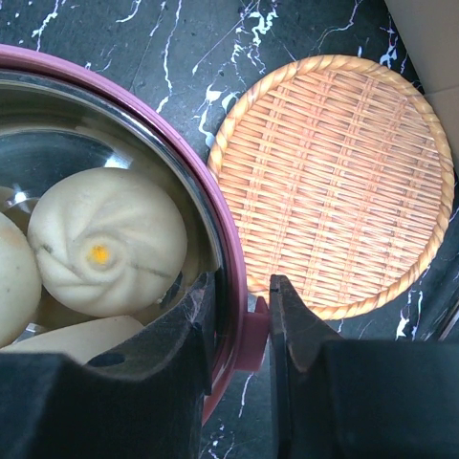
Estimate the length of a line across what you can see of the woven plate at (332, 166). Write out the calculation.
Real span: about 18.1 cm
Edges: (298, 62), (377, 306)
Span in pixels = sqrt((377 - 298)^2 + (306 - 62)^2) = 256 px
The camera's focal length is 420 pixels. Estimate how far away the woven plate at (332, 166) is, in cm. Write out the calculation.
Distance = focal length * real span / span in pixels = 420 * 18.1 / 256 = 29.7 cm
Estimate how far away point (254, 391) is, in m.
0.317
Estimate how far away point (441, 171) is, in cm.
29.7
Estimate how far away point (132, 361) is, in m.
0.072
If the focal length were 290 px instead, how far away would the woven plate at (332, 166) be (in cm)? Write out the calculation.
Distance = focal length * real span / span in pixels = 290 * 18.1 / 256 = 20.5 cm
